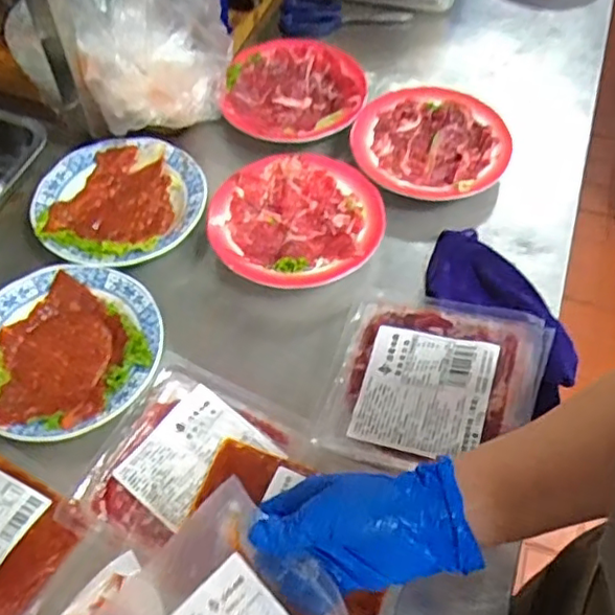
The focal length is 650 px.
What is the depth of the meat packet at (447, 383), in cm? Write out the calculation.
Endpoints: (311, 441), (554, 332)
Real size ≈ 21.3 cm
Apparent size = √((554 − 311)² + (441 − 332)²) = 266 px
Distance = focal length × real size / apparent size = 650 × 21.3 / 266 = 52.0 cm
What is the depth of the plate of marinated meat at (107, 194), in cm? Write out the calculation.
Endpoints: (31, 202), (206, 202)
Real size ≈ 17.6 cm
Apparent size = 206 − 31 = 175 px
Distance = focal length × real size / apparent size = 650 × 17.6 / 175 = 65.4 cm
